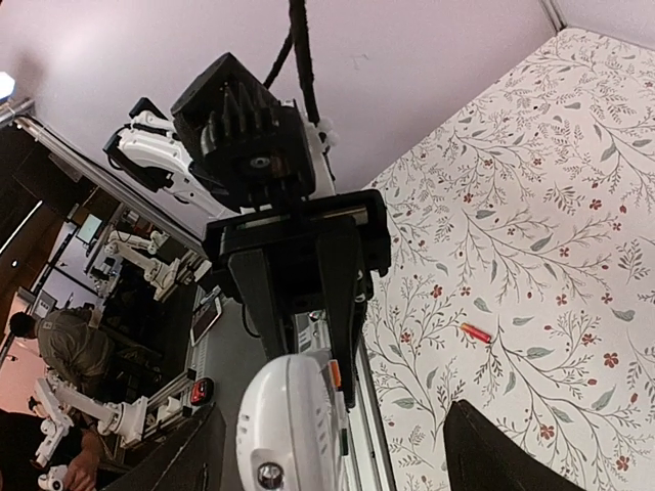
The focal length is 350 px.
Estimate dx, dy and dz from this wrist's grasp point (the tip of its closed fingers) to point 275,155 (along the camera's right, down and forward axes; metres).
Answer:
(-0.021, -0.086, 0.034)

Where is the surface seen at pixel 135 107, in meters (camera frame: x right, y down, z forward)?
(-0.256, -0.181, 0.391)

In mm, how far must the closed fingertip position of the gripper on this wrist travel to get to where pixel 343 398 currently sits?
49

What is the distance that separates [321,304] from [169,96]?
0.626 meters

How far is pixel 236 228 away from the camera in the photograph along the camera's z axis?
18.5cm

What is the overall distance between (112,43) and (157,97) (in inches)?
6.23

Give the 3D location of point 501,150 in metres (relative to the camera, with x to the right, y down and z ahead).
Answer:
(0.287, -0.155, 0.518)

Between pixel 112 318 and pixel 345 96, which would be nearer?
pixel 345 96

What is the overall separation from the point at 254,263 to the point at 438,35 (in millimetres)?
679

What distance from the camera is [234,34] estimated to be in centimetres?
57.1

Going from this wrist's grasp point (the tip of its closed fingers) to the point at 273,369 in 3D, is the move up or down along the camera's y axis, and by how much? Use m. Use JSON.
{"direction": "up", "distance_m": 0.026}

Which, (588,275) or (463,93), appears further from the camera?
(463,93)

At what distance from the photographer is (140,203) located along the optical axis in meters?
0.749

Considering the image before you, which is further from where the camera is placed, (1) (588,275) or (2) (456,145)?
(2) (456,145)

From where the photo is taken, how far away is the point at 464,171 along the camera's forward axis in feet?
1.842

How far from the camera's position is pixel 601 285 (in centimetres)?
30.1

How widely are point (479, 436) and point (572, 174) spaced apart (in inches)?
18.29

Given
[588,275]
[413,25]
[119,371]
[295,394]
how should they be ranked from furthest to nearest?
[119,371] > [413,25] > [588,275] > [295,394]

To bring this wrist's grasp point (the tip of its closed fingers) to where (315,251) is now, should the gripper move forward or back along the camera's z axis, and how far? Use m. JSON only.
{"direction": "forward", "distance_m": 0.084}

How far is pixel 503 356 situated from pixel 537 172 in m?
0.273

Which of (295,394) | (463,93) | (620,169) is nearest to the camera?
(295,394)

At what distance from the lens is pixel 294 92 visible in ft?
2.164

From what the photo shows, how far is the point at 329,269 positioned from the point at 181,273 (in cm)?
133.4

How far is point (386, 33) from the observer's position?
60.4cm

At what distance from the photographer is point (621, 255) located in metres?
0.297

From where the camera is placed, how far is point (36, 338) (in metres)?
2.005

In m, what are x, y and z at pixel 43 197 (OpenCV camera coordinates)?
(-0.743, -0.121, 0.695)
